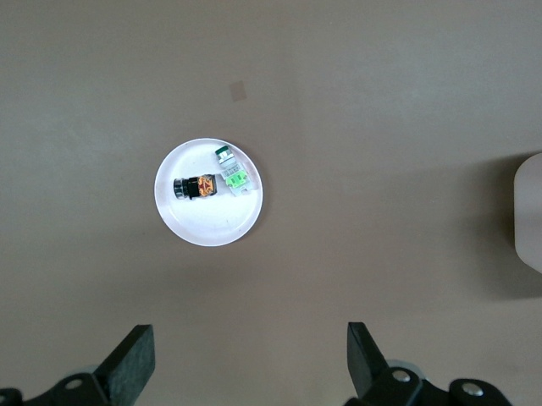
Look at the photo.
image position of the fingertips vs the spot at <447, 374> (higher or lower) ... higher
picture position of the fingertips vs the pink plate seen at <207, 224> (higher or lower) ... lower
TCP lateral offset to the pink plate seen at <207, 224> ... left 107 mm
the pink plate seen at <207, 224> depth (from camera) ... 582 mm
